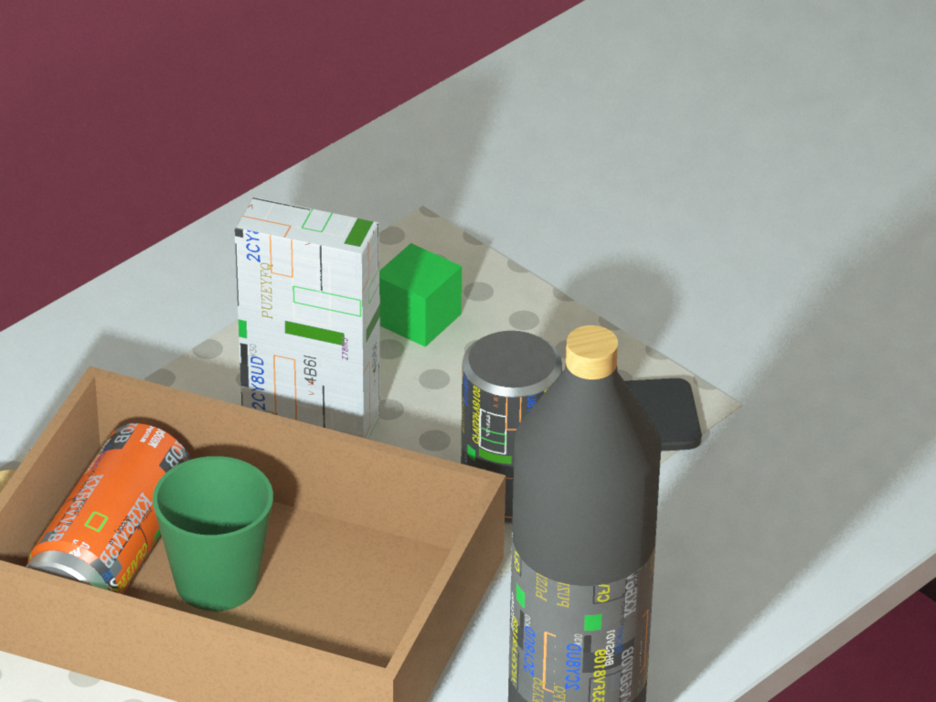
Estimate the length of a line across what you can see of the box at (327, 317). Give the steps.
True size ≈ 9.6 cm
Opposite edges: (237, 318), (378, 317)
Apparent size = √((378 − 237)² + (318 − 317)²) = 141 px
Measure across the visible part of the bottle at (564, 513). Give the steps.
True size ≈ 8.6 cm
Opposite edges: (513, 512), (656, 516)
Apparent size = √((656 − 513)² + (516 − 512)²) = 143 px
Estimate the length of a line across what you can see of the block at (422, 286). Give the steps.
True size ≈ 6.3 cm
Opposite edges: (401, 335), (437, 255)
Apparent size = √((437 − 401)² + (335 − 255)²) = 88 px
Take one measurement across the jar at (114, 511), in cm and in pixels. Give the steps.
True size ≈ 6.4 cm
Opposite edges: (75, 486), (157, 539)
Apparent size = √((157 − 75)² + (539 − 486)²) = 98 px
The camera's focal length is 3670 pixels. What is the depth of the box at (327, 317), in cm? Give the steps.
Distance from the camera = focal length × true size / apparent size = 3670 × 9.6 / 141 = 249.9 cm
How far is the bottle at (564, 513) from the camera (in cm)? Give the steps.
Distance from the camera = focal length × true size / apparent size = 3670 × 8.6 / 143 = 220.7 cm
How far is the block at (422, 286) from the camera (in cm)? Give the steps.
Distance from the camera = focal length × true size / apparent size = 3670 × 6.3 / 88 = 262.7 cm
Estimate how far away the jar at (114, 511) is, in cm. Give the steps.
Distance from the camera = focal length × true size / apparent size = 3670 × 6.4 / 98 = 239.7 cm
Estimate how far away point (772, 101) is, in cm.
284.1
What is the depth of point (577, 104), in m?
2.836
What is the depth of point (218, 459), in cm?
240.3
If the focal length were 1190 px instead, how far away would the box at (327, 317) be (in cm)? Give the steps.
Distance from the camera = focal length × true size / apparent size = 1190 × 9.6 / 141 = 81.0 cm
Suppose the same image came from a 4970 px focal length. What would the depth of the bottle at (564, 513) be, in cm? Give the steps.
Distance from the camera = focal length × true size / apparent size = 4970 × 8.6 / 143 = 298.9 cm
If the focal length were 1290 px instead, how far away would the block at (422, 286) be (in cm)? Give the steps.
Distance from the camera = focal length × true size / apparent size = 1290 × 6.3 / 88 = 92.4 cm
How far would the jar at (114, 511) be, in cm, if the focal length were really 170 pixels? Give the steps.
Distance from the camera = focal length × true size / apparent size = 170 × 6.4 / 98 = 11.1 cm
